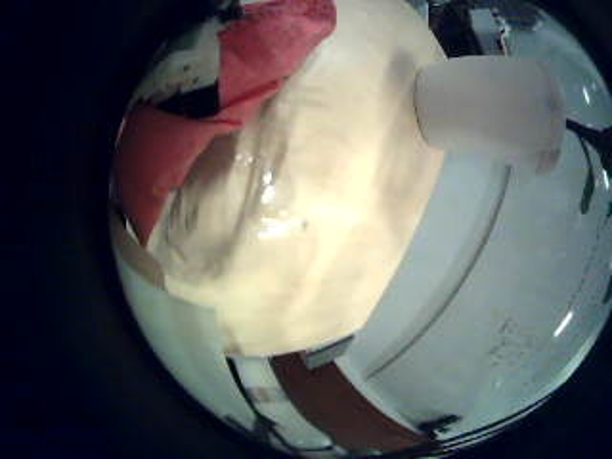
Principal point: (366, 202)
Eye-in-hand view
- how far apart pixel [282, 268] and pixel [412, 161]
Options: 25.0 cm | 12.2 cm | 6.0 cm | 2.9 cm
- 25.0 cm
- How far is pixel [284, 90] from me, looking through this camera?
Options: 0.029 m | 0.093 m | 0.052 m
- 0.093 m
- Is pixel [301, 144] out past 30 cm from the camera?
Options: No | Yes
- No
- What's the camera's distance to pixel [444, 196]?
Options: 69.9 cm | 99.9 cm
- 69.9 cm
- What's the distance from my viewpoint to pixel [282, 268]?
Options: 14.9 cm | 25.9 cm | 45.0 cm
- 14.9 cm
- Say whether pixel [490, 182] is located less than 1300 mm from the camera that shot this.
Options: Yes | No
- Yes
